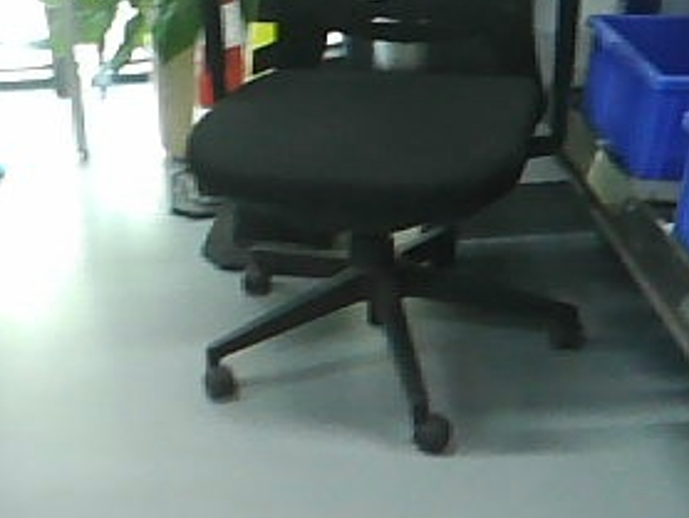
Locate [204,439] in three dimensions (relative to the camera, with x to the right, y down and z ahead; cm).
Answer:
(-21.5, 28.0, 187.7)

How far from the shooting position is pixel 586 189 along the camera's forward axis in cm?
199.0

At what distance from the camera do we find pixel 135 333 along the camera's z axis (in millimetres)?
2190

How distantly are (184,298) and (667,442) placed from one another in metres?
0.91

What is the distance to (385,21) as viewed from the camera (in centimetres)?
206.7

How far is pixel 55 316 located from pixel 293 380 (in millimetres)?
522

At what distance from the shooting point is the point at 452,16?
2033mm

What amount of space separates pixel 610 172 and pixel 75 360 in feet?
3.07

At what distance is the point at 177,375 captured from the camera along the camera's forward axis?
6.737 feet

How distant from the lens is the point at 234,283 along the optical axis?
235.7cm

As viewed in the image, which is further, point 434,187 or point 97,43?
point 97,43

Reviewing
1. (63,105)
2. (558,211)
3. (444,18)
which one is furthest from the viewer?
(63,105)

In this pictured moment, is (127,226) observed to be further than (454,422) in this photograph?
Yes

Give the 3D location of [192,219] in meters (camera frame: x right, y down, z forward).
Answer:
(-0.327, -0.087, 2.642)

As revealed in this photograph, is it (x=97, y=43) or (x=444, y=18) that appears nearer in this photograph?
(x=444, y=18)

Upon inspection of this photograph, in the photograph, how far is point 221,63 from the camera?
2.00m

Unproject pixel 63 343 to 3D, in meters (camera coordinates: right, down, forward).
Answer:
(-0.505, 0.150, 2.170)

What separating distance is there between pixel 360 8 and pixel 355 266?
42.2cm

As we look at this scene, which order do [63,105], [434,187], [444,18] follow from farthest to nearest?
[63,105] > [444,18] > [434,187]

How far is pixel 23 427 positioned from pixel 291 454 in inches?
17.50

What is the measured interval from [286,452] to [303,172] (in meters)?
0.43

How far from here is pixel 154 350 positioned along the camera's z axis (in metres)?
2.13

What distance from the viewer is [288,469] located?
1.81 metres
